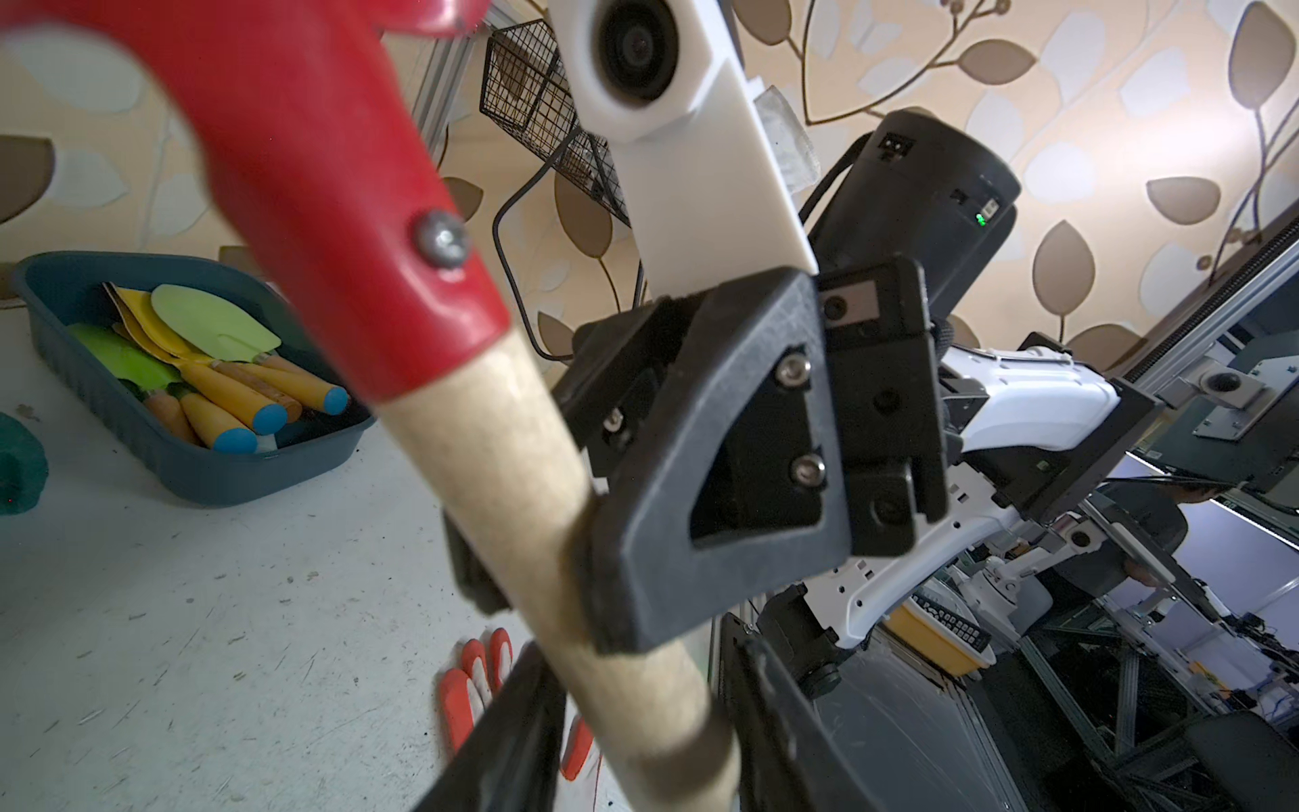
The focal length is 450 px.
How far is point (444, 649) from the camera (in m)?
0.373
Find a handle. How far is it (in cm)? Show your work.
Location: (232, 370)
Edge pixels: (223, 361), (300, 416)
Apparent size = √((300 − 223)² + (416 − 361)²) = 95 px
True size ≈ 8.7 cm
Distance from the camera = focal length × true size / apparent size = 450 × 8.7 / 95 = 41.2 cm
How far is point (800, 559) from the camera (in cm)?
9.7
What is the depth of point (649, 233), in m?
0.136
